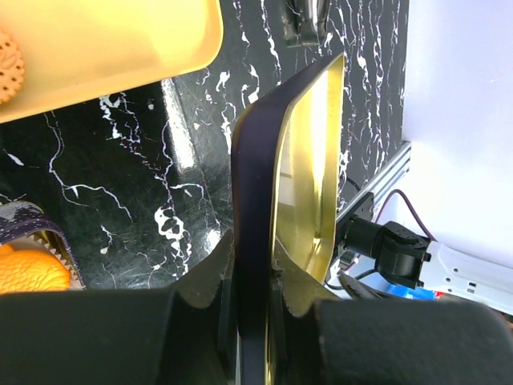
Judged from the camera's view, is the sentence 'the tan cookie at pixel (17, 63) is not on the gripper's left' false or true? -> False.
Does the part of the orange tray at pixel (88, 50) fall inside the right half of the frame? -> No.
